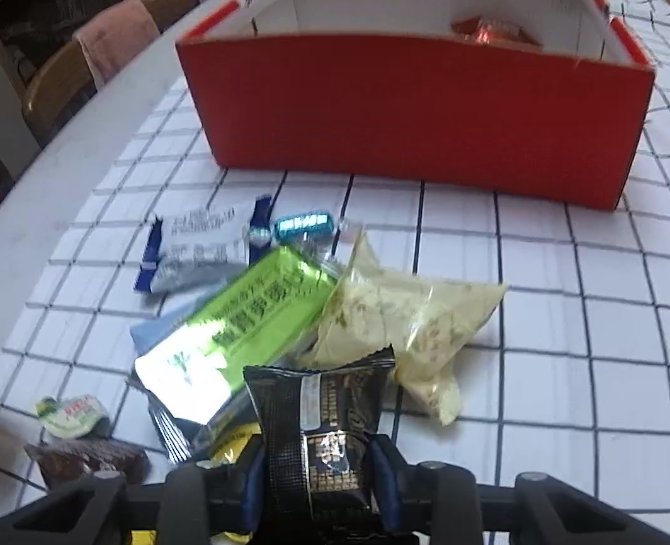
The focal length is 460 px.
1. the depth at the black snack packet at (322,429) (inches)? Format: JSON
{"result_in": 4.9}
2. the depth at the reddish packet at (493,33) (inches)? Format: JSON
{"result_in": 13.2}
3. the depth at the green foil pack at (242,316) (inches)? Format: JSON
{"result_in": 8.3}
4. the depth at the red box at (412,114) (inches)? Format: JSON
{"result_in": 10.2}
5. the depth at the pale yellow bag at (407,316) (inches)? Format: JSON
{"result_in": 7.4}
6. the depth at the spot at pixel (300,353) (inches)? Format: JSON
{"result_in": 8.2}
